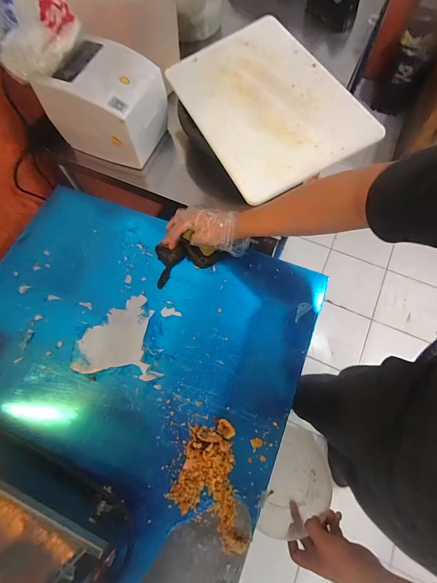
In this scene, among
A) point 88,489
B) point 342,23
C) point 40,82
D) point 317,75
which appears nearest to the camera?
point 88,489

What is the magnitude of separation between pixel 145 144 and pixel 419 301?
1.443 meters

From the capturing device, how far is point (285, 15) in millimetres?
969

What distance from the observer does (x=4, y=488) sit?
0.355 metres

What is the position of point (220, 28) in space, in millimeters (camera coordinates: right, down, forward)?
(7, -818, 886)

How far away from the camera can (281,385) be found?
0.511 metres

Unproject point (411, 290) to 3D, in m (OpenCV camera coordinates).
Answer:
(0.961, -0.005, 1.413)

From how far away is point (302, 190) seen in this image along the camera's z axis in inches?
17.27

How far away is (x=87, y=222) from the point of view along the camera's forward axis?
0.642m

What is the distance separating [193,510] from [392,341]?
4.315 feet

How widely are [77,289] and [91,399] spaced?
223mm

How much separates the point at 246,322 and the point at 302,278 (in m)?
0.148

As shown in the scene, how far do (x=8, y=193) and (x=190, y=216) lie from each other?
52.5 cm

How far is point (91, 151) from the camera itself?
2.290 ft

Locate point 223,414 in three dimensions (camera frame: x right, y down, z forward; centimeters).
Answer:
(0.9, 21.1, 48.9)

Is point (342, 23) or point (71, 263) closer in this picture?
point (71, 263)

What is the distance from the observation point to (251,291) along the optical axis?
576 millimetres

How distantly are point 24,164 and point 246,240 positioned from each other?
2.015ft

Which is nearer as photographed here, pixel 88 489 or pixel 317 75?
pixel 88 489

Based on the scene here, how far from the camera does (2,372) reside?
532 millimetres

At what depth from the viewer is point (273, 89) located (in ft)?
2.063

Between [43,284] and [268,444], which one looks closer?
[268,444]

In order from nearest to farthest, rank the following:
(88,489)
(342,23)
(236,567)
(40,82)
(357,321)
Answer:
(236,567)
(88,489)
(40,82)
(342,23)
(357,321)
